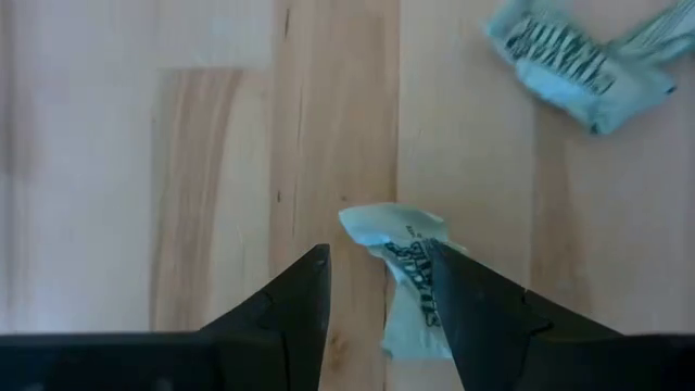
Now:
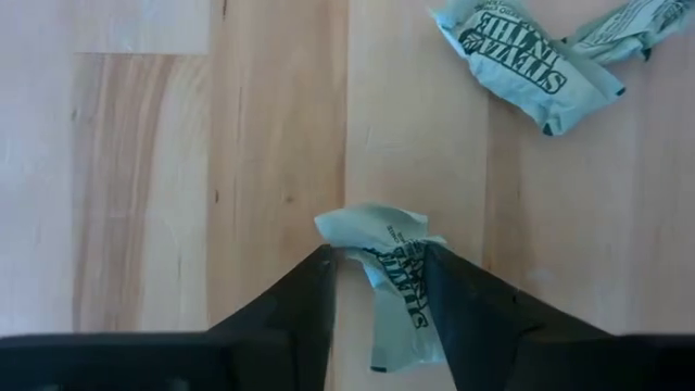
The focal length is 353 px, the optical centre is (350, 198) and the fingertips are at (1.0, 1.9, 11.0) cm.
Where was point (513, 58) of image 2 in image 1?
[560, 61]
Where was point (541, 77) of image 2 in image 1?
[588, 79]
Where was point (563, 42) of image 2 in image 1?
[609, 45]
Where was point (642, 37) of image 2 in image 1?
[691, 36]
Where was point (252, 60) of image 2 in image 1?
[311, 70]
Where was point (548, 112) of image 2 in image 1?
[596, 112]
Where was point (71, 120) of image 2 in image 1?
[151, 128]
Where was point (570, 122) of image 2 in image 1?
[618, 120]
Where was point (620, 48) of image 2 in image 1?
[670, 48]
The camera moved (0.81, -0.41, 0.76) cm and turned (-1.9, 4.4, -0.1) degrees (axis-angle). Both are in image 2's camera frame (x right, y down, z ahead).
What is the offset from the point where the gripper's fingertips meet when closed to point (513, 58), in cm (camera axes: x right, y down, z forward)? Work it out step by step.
Match in image 1: (560, 61)
Lens distortion: small
Without the rotation = (560, 61) rotated by (1.9, -4.4, 0.1) degrees = (528, 54)
Parallax in x = 528 - 513 = 15 px
Pixels from centre = 528 - 350 = 178 px
Depth = (focal length * move right - pixels from centre * move ahead) / parallax = (353 * 0.81 - 178 * 0.76) / 15 = (285.93 - 135.28) / 15 = 150.65 / 15 = 10.0 cm
Right of the camera = (x - centre x) * depth / focal length = (513 - 350) * 10.0 / 353 = 4.6 cm
Down from the camera = (y - centre y) * depth / focal length = (58 - 198) * 10.0 / 353 = -4.0 cm
From the fingertips = (right, down, depth) - fingertips = (4.6, -4.0, 10.0) - (1.0, 1.9, 11.0) = (3.6, -5.9, -1.0) cm
Between the fingers? no
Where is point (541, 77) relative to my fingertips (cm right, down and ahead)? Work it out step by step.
Match in image 1: (588, 79)
Lens distortion: small, but the point shifts too little to triangulate reliably
Estimated depth ≈ 9.5 cm
Right of the camera = (x - centre x) * depth / focal length = (541 - 350) * 9.5 / 353 = 5.1 cm
Down from the camera = (y - centre y) * depth / focal length = (77 - 198) * 9.5 / 353 = -3.3 cm
From the fingertips = (right, down, depth) - fingertips = (5.1, -3.3, 9.5) - (1.0, 1.9, 11.0) = (4.1, -5.2, -1.5) cm
Between the fingers? no
